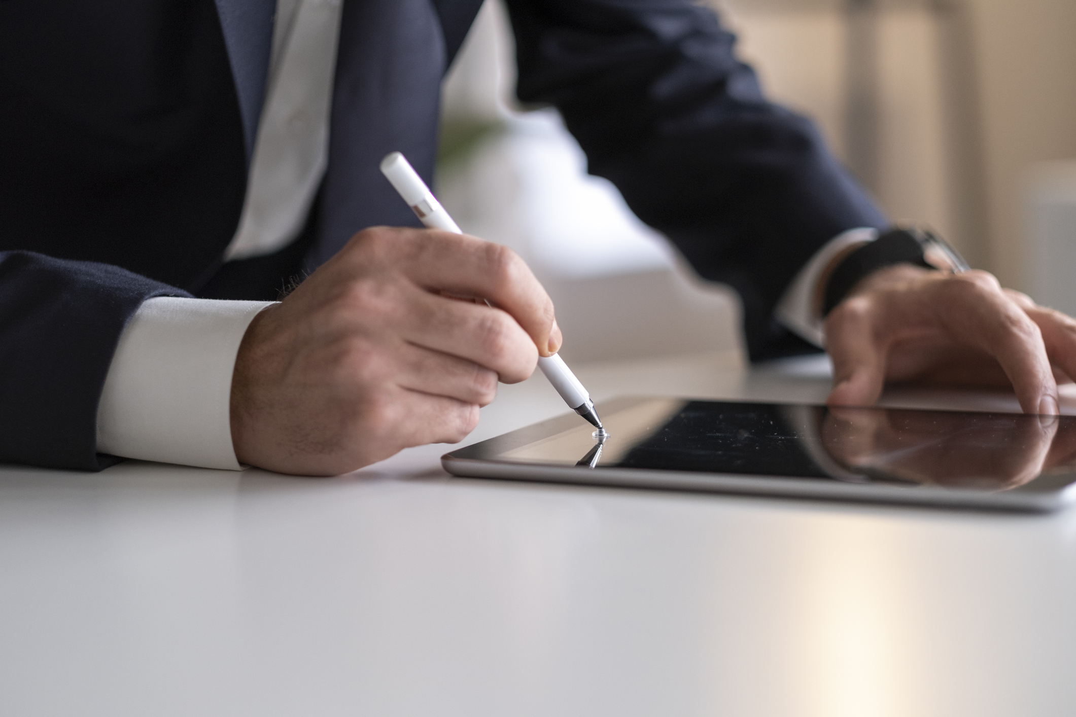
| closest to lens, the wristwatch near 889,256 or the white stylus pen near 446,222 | white stylus pen |
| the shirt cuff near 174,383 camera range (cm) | 54.5 |
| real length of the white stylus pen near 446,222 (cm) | 13.2 |
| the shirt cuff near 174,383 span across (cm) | 6.4 |
